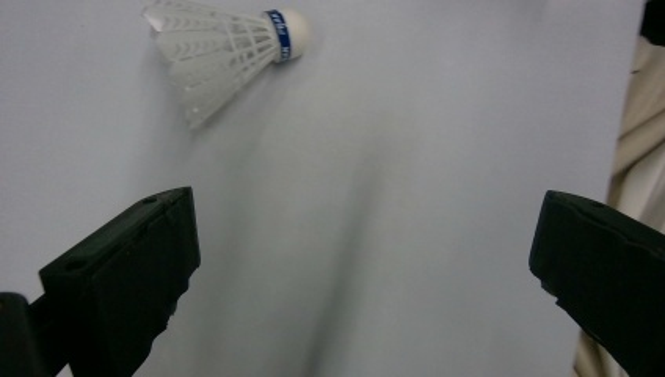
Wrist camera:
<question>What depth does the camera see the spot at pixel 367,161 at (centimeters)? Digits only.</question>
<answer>19.3</answer>
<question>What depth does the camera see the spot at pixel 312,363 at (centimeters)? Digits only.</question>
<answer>18.4</answer>
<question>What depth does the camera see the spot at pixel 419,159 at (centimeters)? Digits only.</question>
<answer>19.4</answer>
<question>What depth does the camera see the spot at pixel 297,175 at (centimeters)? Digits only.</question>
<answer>19.2</answer>
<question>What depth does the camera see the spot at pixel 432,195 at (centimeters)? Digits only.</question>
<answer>19.2</answer>
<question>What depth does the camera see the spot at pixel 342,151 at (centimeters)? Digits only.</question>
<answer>19.4</answer>
